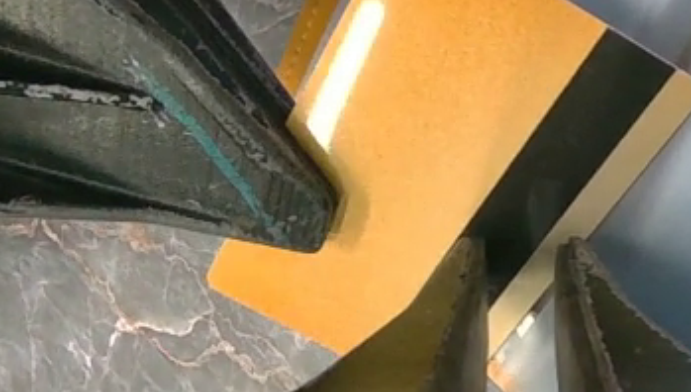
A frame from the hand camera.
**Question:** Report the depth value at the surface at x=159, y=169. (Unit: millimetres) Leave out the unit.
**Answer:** 148

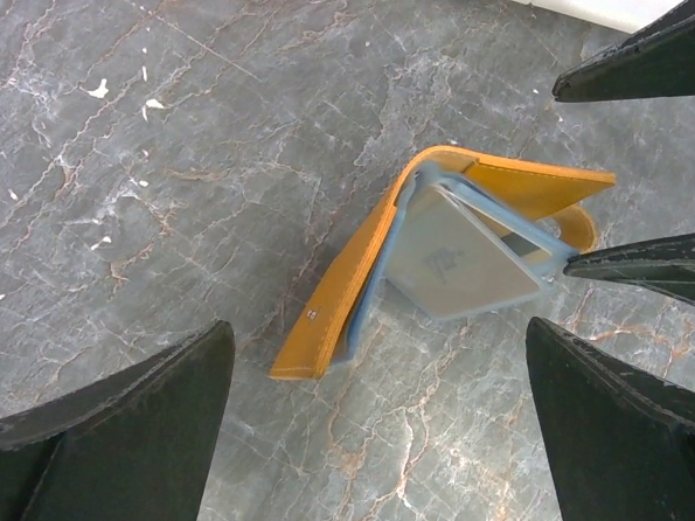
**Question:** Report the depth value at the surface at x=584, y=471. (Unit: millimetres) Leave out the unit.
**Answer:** 102

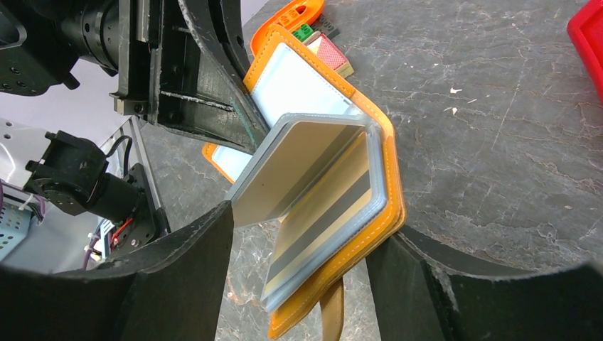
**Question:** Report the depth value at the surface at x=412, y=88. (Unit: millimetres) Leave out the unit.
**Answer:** 331

